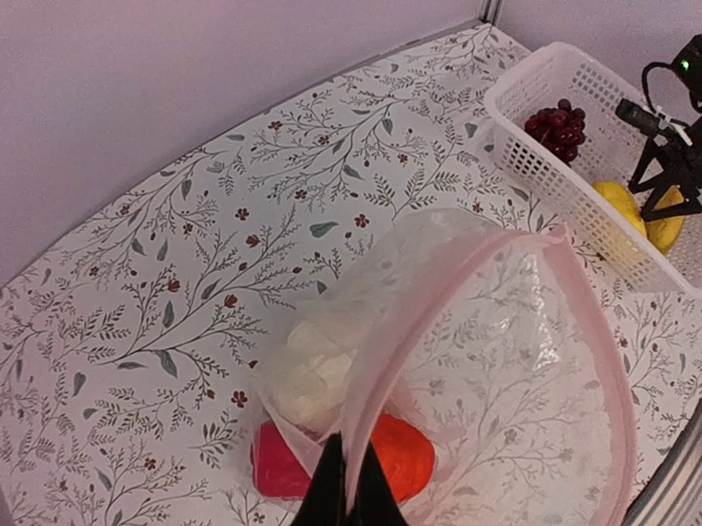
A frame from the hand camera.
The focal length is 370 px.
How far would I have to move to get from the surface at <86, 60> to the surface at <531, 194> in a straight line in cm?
55.5 cm
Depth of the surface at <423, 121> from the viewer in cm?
49.2 cm
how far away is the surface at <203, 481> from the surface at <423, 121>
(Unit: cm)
52.0 cm
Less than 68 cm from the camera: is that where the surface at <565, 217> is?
yes
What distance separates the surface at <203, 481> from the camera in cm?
31.2 cm
